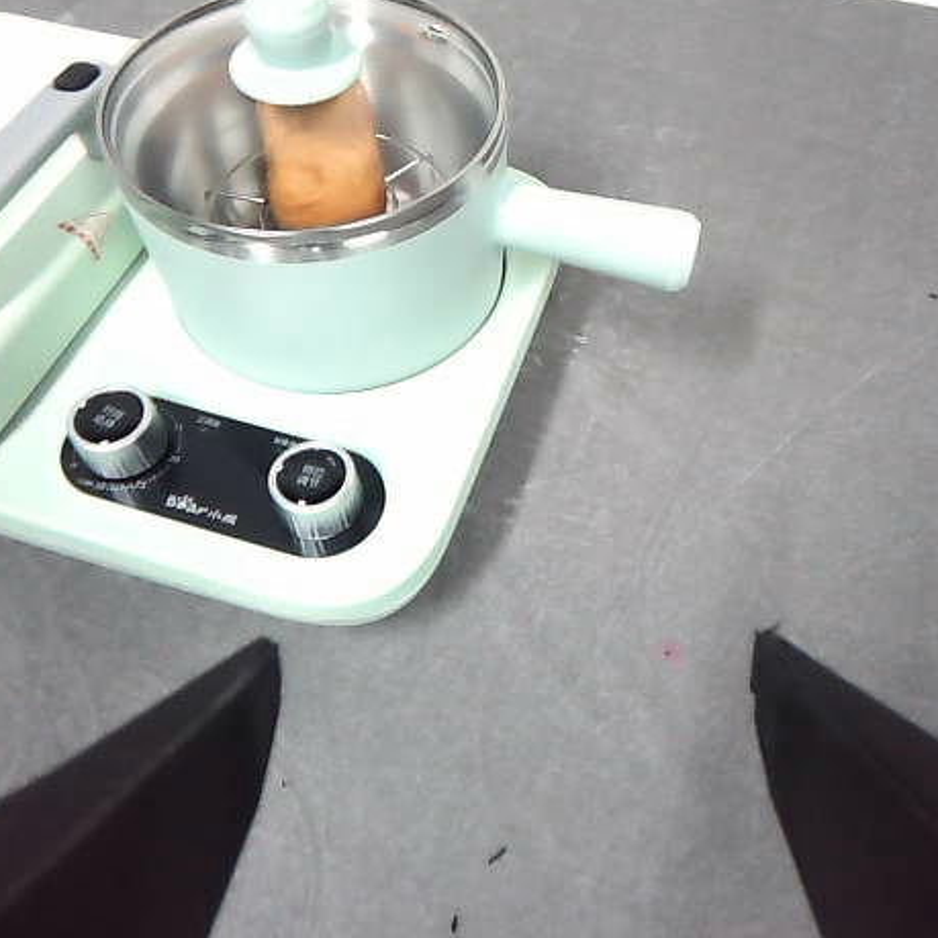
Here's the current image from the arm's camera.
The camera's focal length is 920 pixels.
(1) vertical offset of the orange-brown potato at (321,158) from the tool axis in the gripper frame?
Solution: up 4.6 cm
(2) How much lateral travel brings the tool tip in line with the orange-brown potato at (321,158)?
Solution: left 7.6 cm
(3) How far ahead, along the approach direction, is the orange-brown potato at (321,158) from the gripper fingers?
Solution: about 27.1 cm
